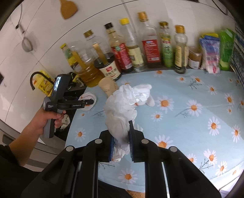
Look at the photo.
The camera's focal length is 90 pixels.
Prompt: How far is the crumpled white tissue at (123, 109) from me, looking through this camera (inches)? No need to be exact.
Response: Maybe 4 inches.

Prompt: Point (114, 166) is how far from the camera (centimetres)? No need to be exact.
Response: Maybe 23 centimetres.

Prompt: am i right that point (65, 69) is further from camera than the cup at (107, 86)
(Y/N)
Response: Y

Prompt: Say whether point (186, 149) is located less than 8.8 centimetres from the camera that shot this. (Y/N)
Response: N

